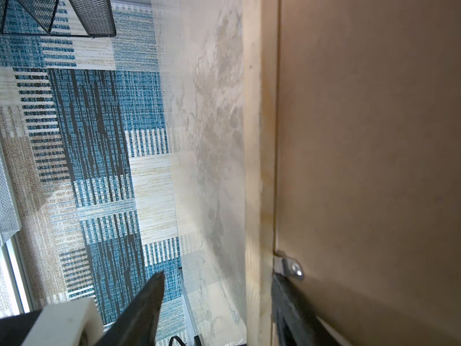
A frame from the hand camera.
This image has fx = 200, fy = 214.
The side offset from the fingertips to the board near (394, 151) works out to 4.2 centimeters right.
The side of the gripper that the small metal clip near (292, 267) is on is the right.
